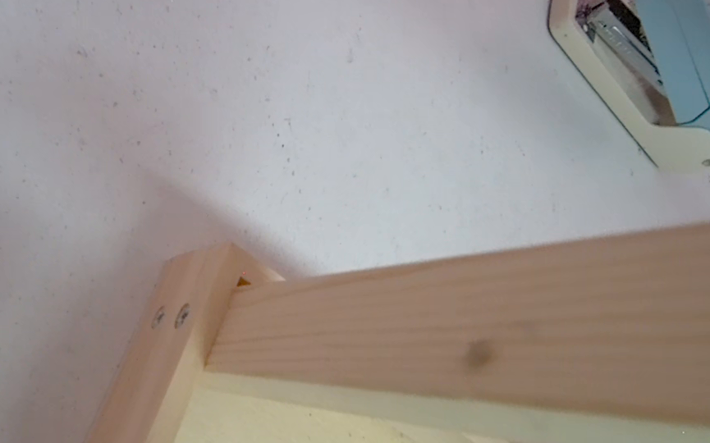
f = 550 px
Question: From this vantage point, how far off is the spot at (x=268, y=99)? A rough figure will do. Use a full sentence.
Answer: Along the camera's viewing axis, the spot at (x=268, y=99) is 20 cm out.

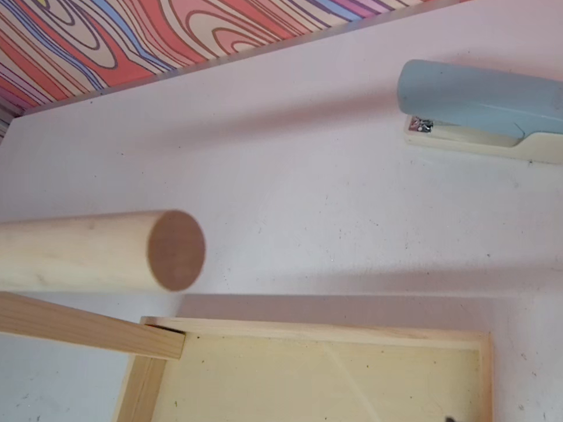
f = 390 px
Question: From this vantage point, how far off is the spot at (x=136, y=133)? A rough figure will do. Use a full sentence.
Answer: Along the camera's viewing axis, the spot at (x=136, y=133) is 58 cm out.

